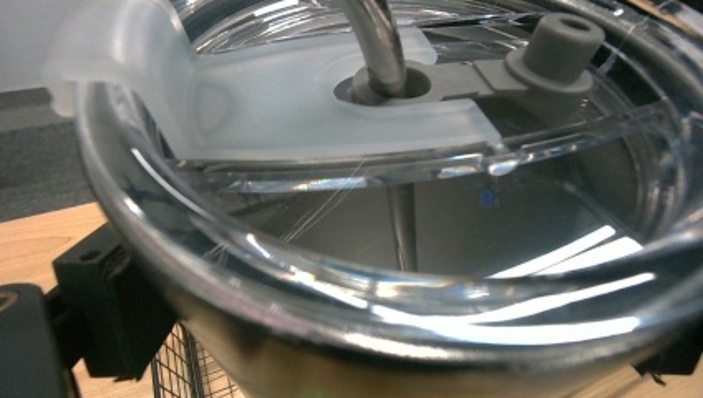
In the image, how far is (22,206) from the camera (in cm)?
104.3

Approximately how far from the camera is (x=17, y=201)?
1055 millimetres

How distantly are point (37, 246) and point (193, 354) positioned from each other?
18.4 cm

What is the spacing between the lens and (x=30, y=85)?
4.236 feet

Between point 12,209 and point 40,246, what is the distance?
1007 mm

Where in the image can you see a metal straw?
(377, 42)

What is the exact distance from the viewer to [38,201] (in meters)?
1.058

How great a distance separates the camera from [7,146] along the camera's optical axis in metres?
1.202

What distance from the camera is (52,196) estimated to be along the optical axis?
1.073 meters

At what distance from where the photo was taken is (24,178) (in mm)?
1116

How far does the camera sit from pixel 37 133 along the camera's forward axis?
4.118ft

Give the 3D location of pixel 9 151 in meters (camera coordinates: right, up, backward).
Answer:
(-1.142, 0.159, -1.192)

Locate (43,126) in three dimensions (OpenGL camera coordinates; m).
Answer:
(-1.103, 0.260, -1.279)

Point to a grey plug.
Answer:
(551, 50)
